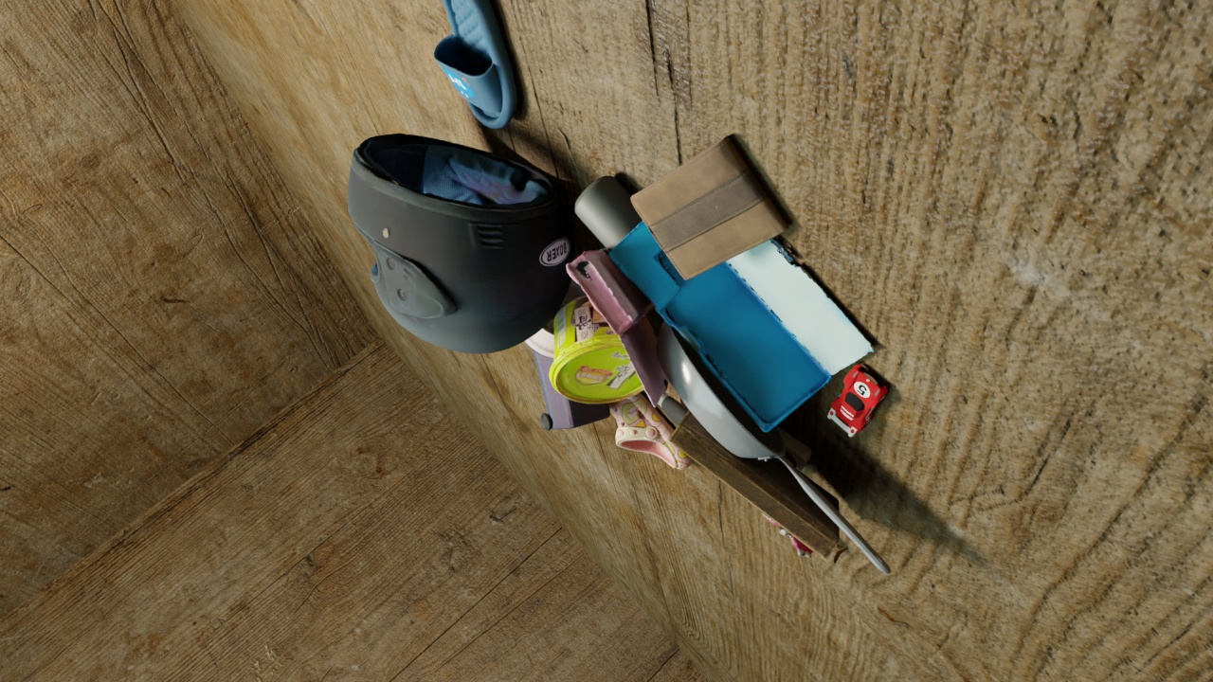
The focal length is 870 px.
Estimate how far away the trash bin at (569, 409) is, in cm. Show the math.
Edges: (548, 357), (548, 430)
True size ≈ 11.7 cm
Size in the image = 430 - 357 = 73 px
Depth = focal length × true size / size in the image = 870 × 11.7 / 73 = 139.4 cm
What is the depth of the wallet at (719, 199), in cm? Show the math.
Edges: (658, 244), (761, 179)
True size ≈ 11.0 cm
Size in the image = √((761 - 658)² + (244 - 179)²) = 122 px
Depth = focal length × true size / size in the image = 870 × 11.0 / 122 = 78.4 cm
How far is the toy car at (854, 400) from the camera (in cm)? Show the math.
Edges: (872, 374), (839, 427)
True size ≈ 6.1 cm
Size in the image = √((872 - 839)² + (427 - 374)²) = 62 px
Depth = focal length × true size / size in the image = 870 × 6.1 / 62 = 85.6 cm
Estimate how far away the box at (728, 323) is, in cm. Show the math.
Edges: (641, 222), (803, 404)
True size ≈ 24.0 cm
Size in the image = √((803 - 641)² + (404 - 222)²) = 244 px
Depth = focal length × true size / size in the image = 870 × 24.0 / 244 = 85.6 cm
